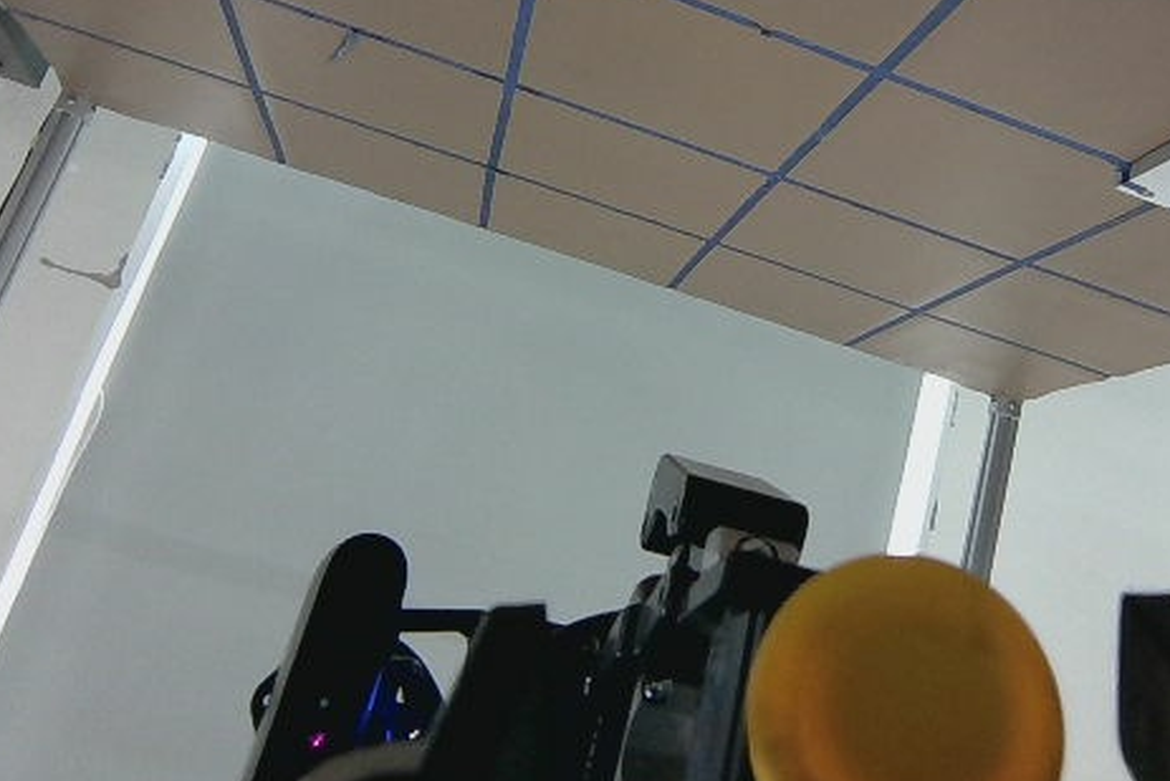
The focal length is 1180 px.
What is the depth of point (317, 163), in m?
1.34
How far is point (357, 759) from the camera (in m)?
0.11
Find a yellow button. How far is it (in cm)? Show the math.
Location: (903, 693)
Endpoints: (749, 693), (1055, 693)
Apparent span = 1055 - 749 = 306 px
Actual span ~ 3.8 cm
Depth = focal length * actual span / apparent span = 1180 * 3.8 / 306 = 14.7 cm
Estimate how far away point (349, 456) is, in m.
2.21
